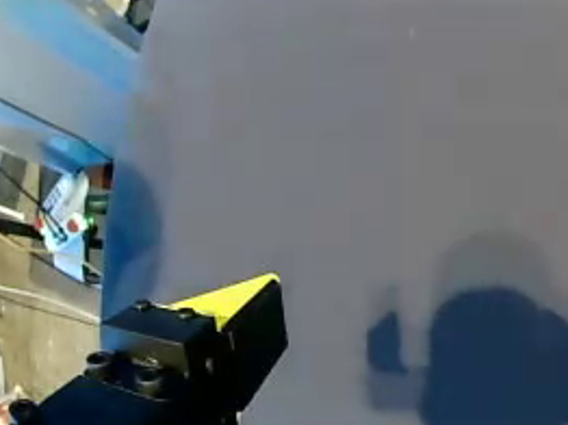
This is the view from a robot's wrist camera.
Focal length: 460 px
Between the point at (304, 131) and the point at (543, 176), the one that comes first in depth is the point at (543, 176).
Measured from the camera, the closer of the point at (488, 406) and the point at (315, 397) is the point at (488, 406).
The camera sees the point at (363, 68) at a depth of 296 millimetres.
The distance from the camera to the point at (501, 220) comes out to 244 millimetres.
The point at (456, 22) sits 271 millimetres from the camera.
